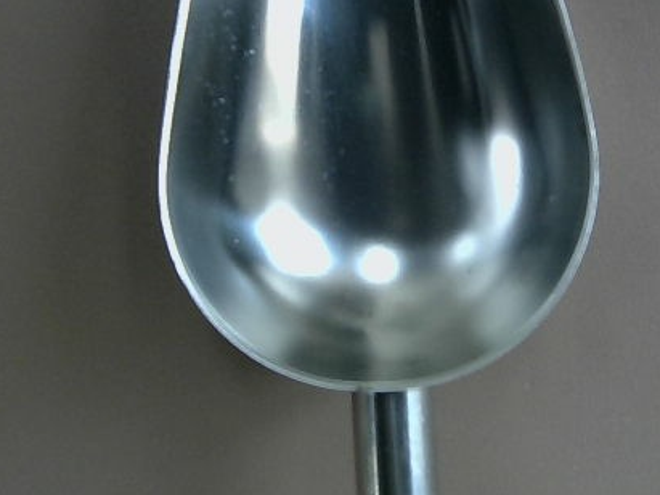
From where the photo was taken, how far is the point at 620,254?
0.20 m

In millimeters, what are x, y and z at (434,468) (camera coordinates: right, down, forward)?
(30, 63, 215)

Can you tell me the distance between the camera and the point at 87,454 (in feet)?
0.75

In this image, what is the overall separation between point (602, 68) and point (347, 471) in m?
0.14

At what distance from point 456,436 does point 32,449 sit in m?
0.12

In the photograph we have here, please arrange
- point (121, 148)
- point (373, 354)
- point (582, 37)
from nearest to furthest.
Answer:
point (373, 354) < point (582, 37) < point (121, 148)

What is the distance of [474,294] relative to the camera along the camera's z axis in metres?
0.17

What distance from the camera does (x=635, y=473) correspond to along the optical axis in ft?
0.68

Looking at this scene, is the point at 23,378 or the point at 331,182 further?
the point at 23,378

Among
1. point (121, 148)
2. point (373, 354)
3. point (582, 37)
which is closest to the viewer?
point (373, 354)

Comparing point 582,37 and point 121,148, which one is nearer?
point 582,37

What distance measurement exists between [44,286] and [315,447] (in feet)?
0.30

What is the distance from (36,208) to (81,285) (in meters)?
0.03

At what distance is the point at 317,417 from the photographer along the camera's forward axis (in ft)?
0.72

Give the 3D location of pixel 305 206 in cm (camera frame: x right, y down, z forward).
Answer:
(-0.6, -1.0, 18.3)

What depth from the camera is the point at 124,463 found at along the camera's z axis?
228 mm

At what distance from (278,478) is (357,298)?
73 millimetres

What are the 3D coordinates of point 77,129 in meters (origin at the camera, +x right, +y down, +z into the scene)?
(-0.071, -0.034, 0.215)

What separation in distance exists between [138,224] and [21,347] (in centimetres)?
5.1

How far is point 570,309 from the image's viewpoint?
0.669 feet

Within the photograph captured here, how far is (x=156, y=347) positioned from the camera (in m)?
0.22

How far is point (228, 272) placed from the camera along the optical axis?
0.576ft

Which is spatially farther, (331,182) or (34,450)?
(34,450)
